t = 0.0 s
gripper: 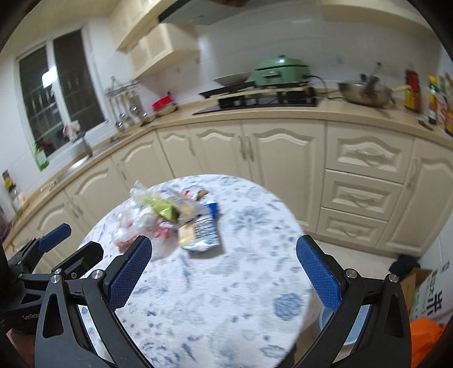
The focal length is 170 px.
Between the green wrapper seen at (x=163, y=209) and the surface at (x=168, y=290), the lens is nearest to the surface at (x=168, y=290).
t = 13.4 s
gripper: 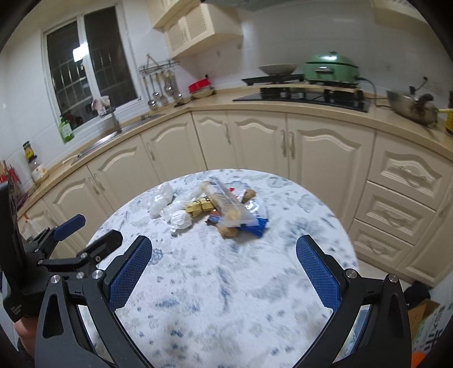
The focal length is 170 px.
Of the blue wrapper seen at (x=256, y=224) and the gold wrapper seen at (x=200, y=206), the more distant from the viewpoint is the gold wrapper.
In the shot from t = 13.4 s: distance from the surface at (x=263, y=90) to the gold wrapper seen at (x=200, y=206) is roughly 35.3 inches
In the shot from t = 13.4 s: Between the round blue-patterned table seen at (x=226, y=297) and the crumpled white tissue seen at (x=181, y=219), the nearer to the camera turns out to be the round blue-patterned table.
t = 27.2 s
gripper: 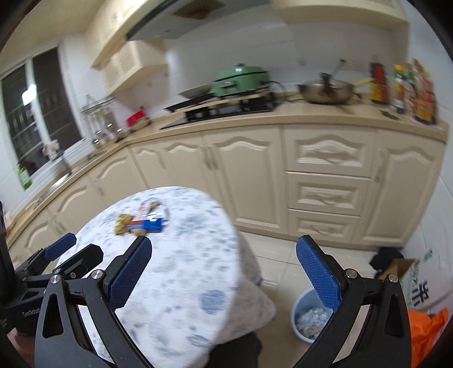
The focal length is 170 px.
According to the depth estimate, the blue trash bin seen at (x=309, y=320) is 21.4 inches from the camera.
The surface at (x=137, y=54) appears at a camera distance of 38.8 inches.
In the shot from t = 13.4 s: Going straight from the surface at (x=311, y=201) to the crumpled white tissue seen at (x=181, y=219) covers 10.0 inches.
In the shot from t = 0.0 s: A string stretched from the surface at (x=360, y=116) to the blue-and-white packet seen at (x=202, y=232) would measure 25.5 inches.
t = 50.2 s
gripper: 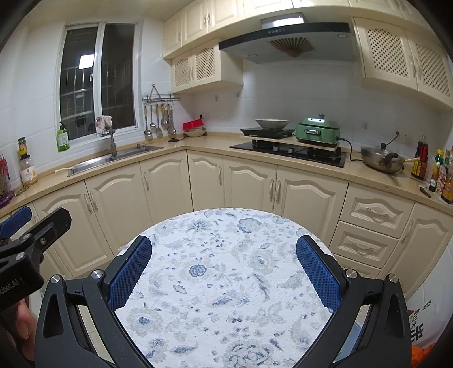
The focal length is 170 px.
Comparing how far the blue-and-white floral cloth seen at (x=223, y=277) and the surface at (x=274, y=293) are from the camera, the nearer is the surface at (x=274, y=293).
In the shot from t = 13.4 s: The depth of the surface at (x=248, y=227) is 10.7 inches.
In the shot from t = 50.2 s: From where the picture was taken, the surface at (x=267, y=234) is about 18.5 inches away.
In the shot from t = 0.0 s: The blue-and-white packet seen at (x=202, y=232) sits 11.4 inches from the camera.
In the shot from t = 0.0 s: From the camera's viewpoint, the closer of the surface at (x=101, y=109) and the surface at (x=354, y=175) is the surface at (x=354, y=175).
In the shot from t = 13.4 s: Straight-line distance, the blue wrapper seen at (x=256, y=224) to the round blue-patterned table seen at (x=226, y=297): 4.7 inches.
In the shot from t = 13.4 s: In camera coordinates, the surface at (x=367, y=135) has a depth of 17.6 inches.
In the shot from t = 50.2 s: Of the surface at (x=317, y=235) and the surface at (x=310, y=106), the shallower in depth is the surface at (x=317, y=235).
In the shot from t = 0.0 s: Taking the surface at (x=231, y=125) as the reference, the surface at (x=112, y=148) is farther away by 7.6 inches.
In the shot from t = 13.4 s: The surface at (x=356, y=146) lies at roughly 20.1 inches from the camera.
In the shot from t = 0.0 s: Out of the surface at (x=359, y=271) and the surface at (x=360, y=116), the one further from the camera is the surface at (x=359, y=271).
